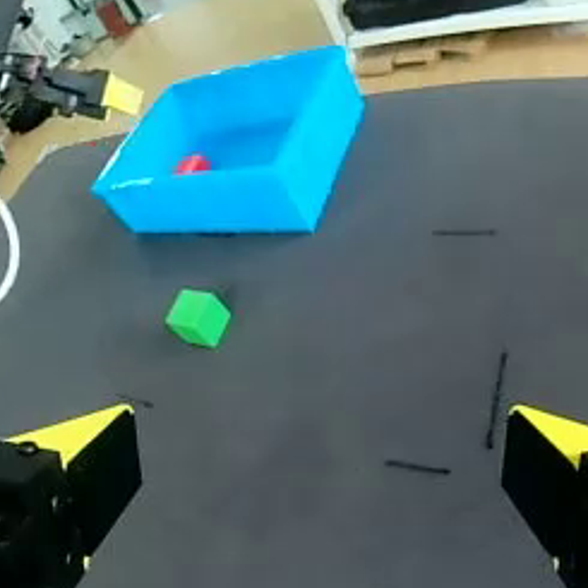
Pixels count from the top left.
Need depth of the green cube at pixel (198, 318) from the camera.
The camera is 35.1 centimeters from the green cube at pixel (198, 318).

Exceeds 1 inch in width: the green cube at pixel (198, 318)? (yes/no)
Yes.

